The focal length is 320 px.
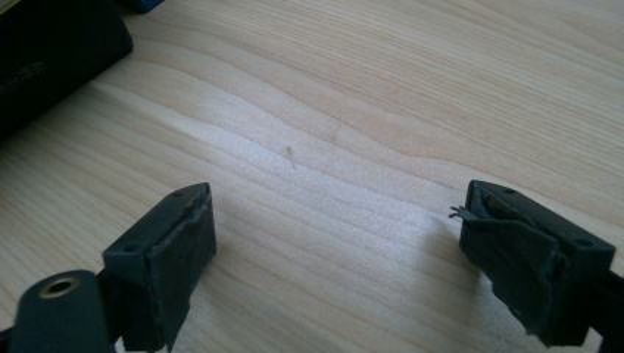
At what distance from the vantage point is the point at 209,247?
0.095 m

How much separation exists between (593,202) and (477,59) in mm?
74

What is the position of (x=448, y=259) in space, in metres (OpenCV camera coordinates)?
(0.043, 0.026, 0.100)

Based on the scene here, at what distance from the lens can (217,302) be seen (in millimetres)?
93

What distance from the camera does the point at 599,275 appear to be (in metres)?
0.057

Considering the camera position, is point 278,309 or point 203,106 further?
point 203,106

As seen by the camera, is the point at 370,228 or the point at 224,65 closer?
the point at 370,228

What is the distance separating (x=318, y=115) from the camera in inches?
5.02

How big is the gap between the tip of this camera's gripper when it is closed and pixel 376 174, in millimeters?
16

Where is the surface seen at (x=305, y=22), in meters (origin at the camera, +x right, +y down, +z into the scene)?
(-0.003, -0.075, 0.155)

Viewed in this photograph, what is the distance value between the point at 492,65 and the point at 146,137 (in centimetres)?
14.9

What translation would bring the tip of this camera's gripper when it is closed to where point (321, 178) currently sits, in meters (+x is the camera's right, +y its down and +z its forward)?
(-0.005, -0.006, 0.001)

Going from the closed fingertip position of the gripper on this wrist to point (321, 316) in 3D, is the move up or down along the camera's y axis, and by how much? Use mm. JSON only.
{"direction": "down", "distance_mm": 34}

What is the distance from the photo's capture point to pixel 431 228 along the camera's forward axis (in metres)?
0.105

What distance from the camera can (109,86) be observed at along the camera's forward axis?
13.5cm

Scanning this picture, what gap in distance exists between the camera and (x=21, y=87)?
113 mm

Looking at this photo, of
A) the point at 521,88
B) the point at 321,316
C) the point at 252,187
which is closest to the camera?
the point at 321,316

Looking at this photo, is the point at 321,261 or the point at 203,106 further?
the point at 203,106

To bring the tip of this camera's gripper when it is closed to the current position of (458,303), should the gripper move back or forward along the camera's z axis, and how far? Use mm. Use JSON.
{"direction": "back", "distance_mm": 19}

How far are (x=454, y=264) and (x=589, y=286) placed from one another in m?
0.043

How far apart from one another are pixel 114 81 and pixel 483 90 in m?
0.157

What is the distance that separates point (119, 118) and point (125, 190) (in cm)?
3.4

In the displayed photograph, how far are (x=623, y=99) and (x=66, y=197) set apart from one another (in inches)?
8.58

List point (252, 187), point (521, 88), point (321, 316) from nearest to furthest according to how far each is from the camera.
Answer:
point (321, 316)
point (252, 187)
point (521, 88)

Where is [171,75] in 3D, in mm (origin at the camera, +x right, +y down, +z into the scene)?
(-61, -44, 138)

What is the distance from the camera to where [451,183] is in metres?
0.113

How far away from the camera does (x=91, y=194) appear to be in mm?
110
